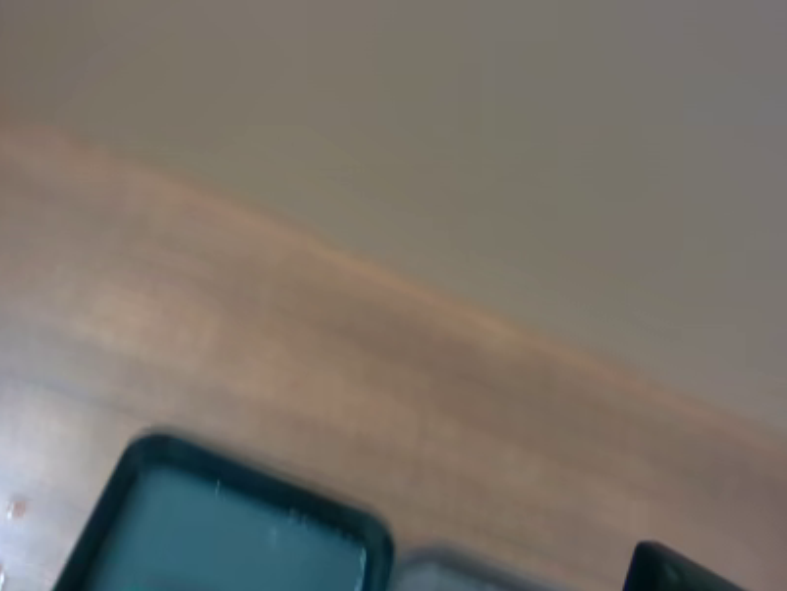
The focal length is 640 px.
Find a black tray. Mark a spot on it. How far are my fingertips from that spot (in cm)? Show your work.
Where the fingertips would meet: at (301, 577), depth ~ 9.5 cm
Black tray: at (204, 531), depth ~ 42.4 cm
Ahead = object depth - fingertip depth = 42.4 - 9.5 = 32.9 cm
Right of the fingertips ~ -6.8 cm
Down from the fingertips ~ 8.5 cm
Distance = sqrt(ahead**2 + right**2 + down**2) = sqrt(32.9**2 + (-6.8)**2 + 8.5**2) = 34.7 cm
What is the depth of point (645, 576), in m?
0.089
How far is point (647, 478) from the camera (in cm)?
55.5
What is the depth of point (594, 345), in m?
0.617
